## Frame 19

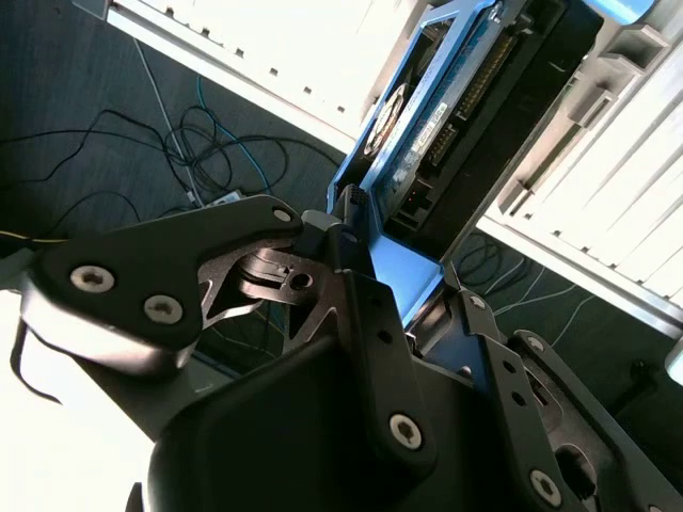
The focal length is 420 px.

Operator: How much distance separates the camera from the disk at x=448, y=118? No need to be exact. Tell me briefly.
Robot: 12 cm, roughly.
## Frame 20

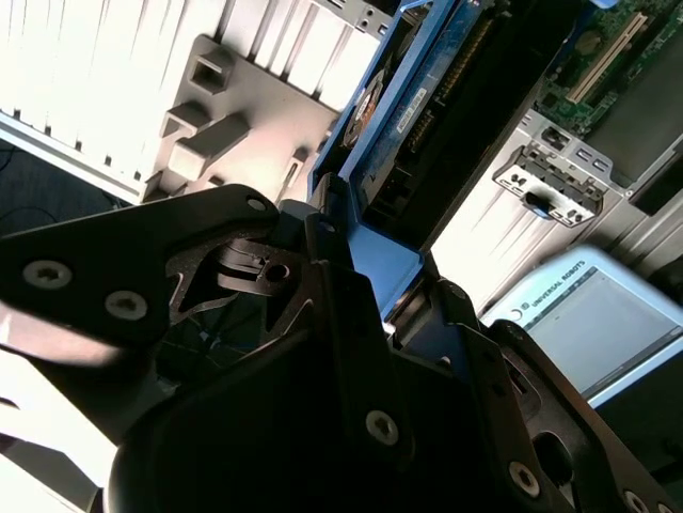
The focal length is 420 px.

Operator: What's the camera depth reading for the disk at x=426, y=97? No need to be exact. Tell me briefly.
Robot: Roughly 13 cm.
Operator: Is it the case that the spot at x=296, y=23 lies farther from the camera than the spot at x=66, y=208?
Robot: no
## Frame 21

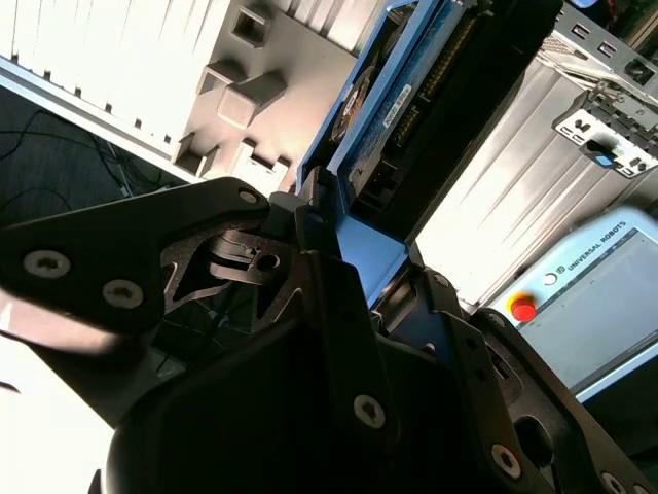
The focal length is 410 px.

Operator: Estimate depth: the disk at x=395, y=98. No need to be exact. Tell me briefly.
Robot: I'd say 14 cm.
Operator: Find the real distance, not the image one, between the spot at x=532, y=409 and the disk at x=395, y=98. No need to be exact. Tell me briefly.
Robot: roughly 10 cm
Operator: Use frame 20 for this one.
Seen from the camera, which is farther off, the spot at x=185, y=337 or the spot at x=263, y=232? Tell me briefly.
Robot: The spot at x=185, y=337, I'd say.
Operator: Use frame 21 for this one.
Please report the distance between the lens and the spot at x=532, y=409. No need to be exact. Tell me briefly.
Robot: About 10 cm from the camera.
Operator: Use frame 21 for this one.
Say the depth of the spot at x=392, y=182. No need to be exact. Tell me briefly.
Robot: Around 13 cm.
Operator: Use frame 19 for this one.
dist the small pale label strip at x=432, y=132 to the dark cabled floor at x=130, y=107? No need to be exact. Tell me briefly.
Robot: About 145 cm apart.
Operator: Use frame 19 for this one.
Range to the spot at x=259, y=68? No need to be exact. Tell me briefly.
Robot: That's 44 cm.
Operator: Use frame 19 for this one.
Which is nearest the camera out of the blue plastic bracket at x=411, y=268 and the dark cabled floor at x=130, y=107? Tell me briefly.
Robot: That would be the blue plastic bracket.
